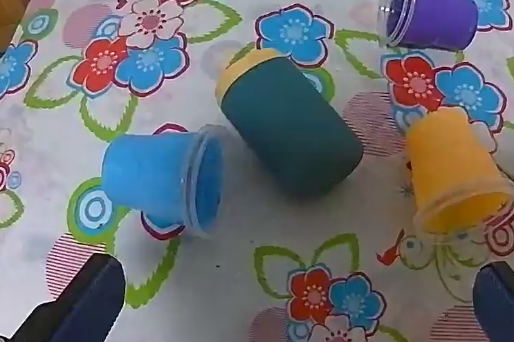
To reach the blue cup @ x=167, y=177 from the image centre, should the gripper move away from or towards the image's left edge?
towards
From the camera's view, the purple cup @ x=416, y=14 is on which side of the blue cup @ x=167, y=177: right or left?
right
Which side border of the image, right or left, has less space between it and the orange cup @ x=459, y=183?
right
With pixel columns counted from the left edge, is the centre column minus the orange cup @ x=459, y=183's column negative or positive?
negative
